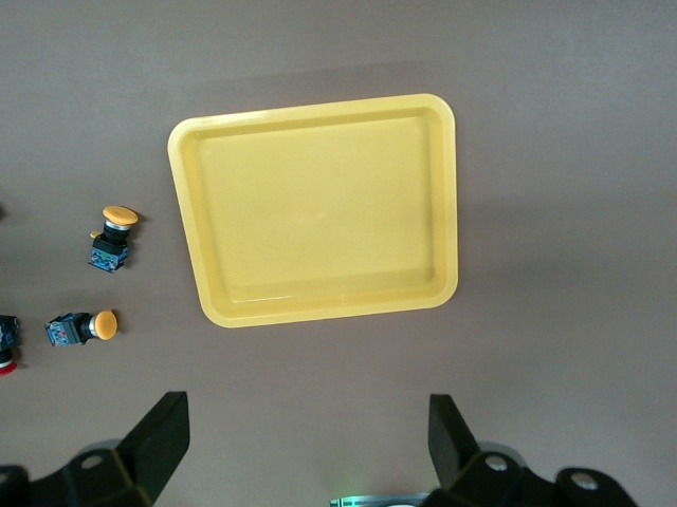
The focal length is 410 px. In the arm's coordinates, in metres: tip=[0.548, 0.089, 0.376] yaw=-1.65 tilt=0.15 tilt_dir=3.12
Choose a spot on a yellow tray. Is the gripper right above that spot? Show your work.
Yellow tray: pixel (318, 208)
Where the gripper would land: (327, 225)
Offset right in the image ≈ -0.011 m
Offset up in the image ≈ 0.022 m
Image right, in the arm's axes = (cos(yaw), sin(yaw)) = (cos(-1.65), sin(-1.65)) = (-0.079, -0.997)
Image up, in the arm's axes = (-sin(yaw), cos(yaw)) = (0.997, -0.079)
Move = offset right · image right + offset up · image up = -0.011 · (-0.079, -0.997) + 0.022 · (0.997, -0.079) = (0.023, 0.009) m
Target = tip + move = (0.548, 0.089) + (0.023, 0.009) = (0.571, 0.098) m
Length of the move = √(0.023² + 0.009²) = 0.025 m
Lined up (within 0.02 m)? 0.025 ≥ 0.02, so no
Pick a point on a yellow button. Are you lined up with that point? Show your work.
Yellow button: pixel (121, 216)
Where the gripper would land: (327, 225)
Offset right in the image ≈ -0.252 m
Offset up in the image ≈ 0.019 m
Image right, in the arm's axes = (cos(yaw), sin(yaw)) = (cos(-1.65), sin(-1.65)) = (-0.079, -0.997)
Image up, in the arm's axes = (-sin(yaw), cos(yaw)) = (0.997, -0.079)
Move = offset right · image right + offset up · image up = -0.252 · (-0.079, -0.997) + 0.019 · (0.997, -0.079) = (0.039, 0.250) m
Target = tip + move = (0.548, 0.089) + (0.039, 0.250) = (0.587, 0.339) m
Length of the move = √(0.039² + 0.250²) = 0.253 m
Lined up (within 0.02 m)? 0.253 ≥ 0.02, so no
